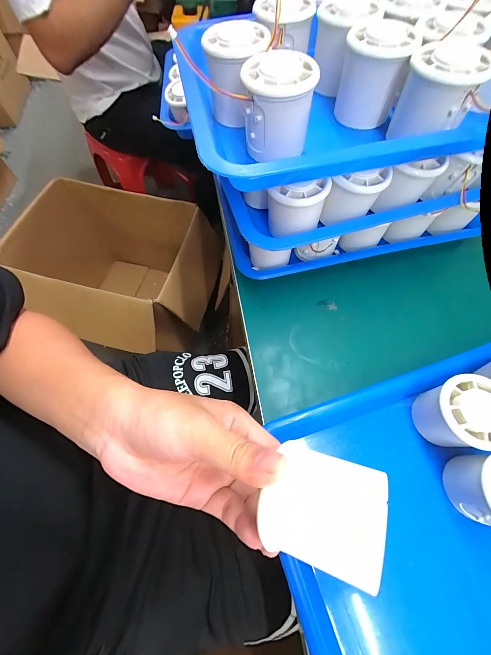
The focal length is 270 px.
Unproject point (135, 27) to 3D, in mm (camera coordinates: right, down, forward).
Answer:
(-279, -763, 699)

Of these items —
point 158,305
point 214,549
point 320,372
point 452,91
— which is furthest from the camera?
point 158,305

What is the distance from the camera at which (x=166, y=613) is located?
34.1 centimetres

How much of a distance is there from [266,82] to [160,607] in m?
0.554

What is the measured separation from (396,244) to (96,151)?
1137mm

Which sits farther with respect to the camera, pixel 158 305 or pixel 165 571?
pixel 158 305

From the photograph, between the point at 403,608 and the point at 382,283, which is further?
the point at 382,283

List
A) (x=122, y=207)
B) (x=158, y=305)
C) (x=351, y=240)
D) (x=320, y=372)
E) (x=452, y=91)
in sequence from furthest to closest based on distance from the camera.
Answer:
(x=122, y=207)
(x=158, y=305)
(x=351, y=240)
(x=320, y=372)
(x=452, y=91)

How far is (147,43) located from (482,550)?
1175 mm

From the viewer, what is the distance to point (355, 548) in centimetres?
13.7

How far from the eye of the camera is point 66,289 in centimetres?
69.7

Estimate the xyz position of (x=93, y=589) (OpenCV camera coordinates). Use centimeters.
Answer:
(-16.5, 28.4, 29.8)

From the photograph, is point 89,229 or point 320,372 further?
point 89,229

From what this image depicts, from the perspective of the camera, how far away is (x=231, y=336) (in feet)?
2.430

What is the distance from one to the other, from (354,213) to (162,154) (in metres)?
0.840

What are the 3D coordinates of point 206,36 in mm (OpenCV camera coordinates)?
(-33, -247, 233)

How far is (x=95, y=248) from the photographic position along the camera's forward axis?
3.326 feet

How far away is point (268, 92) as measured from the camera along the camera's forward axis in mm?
196

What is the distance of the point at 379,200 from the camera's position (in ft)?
0.922

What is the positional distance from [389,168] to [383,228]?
8.4 cm

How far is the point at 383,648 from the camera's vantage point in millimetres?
203

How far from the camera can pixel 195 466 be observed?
19.9cm

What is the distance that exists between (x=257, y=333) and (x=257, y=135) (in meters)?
0.188
